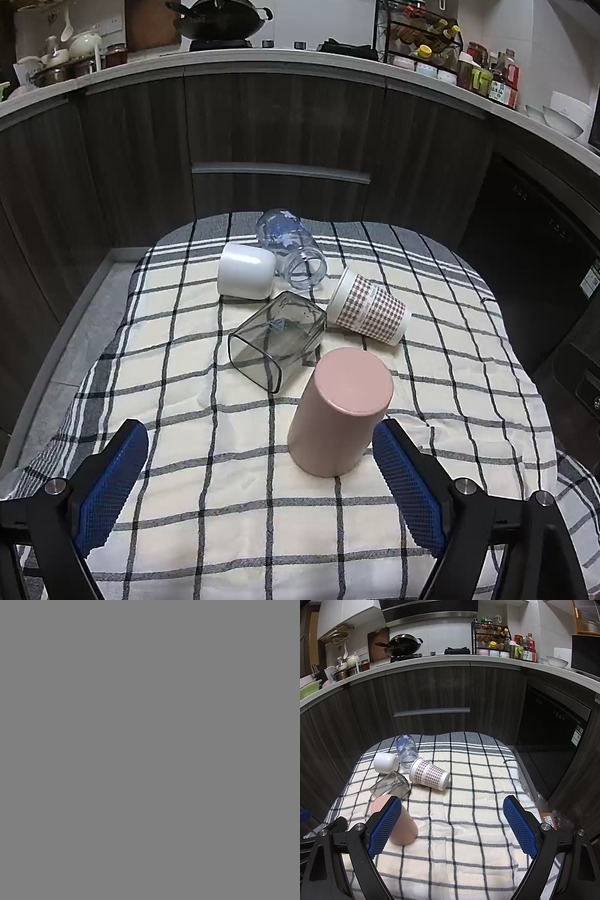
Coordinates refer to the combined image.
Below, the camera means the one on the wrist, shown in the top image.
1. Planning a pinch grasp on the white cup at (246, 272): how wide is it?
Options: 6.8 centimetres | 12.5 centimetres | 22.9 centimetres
6.8 centimetres
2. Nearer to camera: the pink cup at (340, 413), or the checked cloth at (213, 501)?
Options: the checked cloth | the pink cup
the pink cup
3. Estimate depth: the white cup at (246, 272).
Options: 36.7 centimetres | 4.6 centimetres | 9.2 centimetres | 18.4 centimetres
36.7 centimetres
